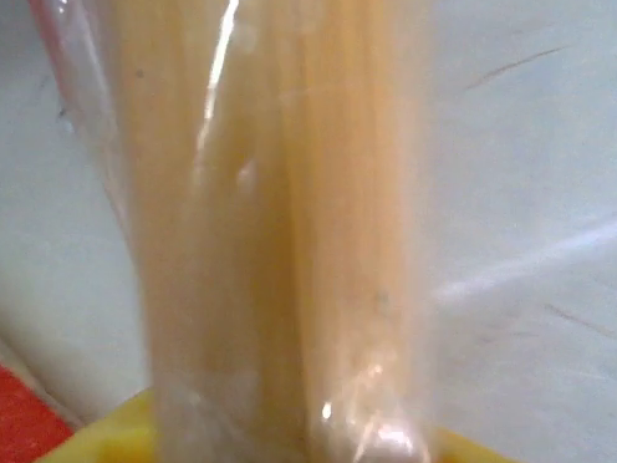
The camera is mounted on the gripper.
- I'd like the distance from the camera to the spot at pixel (394, 44).
- 9.8 cm.
- Checking: how far is the spot at pixel (121, 303) from my camera right now?
- 10.9 cm.
- Quick one: depth of the spot at pixel (448, 81)?
- 9.9 cm.
- what depth is the spot at pixel (67, 34) at
- 9.6 cm.
- How far apart, point to point, are the spot at pixel (394, 44) and the spot at pixel (448, 81)?
- 1.3 cm.
